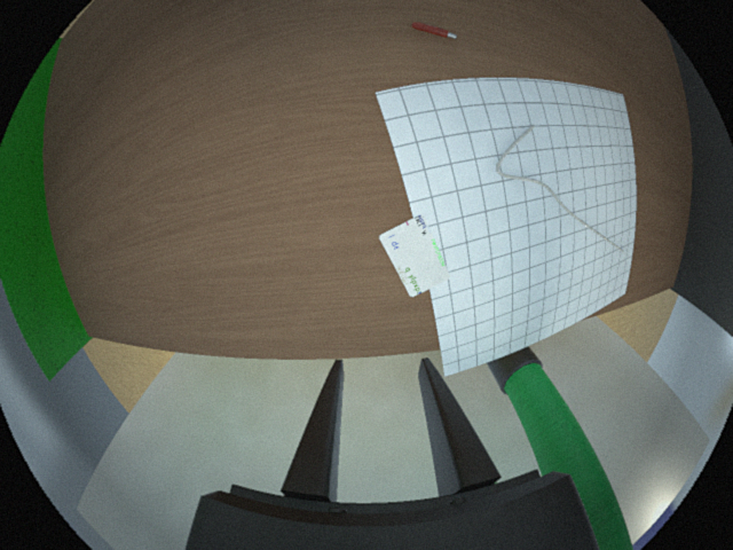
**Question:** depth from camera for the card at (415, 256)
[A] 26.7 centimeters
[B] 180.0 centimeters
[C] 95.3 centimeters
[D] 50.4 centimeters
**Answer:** [A]

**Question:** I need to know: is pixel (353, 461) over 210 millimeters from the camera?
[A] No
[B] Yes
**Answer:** [B]

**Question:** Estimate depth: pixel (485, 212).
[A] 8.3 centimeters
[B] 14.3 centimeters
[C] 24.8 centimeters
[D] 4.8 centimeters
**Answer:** [C]

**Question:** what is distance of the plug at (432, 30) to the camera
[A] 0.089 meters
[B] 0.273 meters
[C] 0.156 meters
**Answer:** [C]

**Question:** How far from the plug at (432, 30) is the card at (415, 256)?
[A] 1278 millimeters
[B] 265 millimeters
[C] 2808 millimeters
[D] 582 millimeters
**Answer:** [B]

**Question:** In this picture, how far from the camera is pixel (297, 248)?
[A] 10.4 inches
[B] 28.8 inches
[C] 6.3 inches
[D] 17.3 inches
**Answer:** [A]

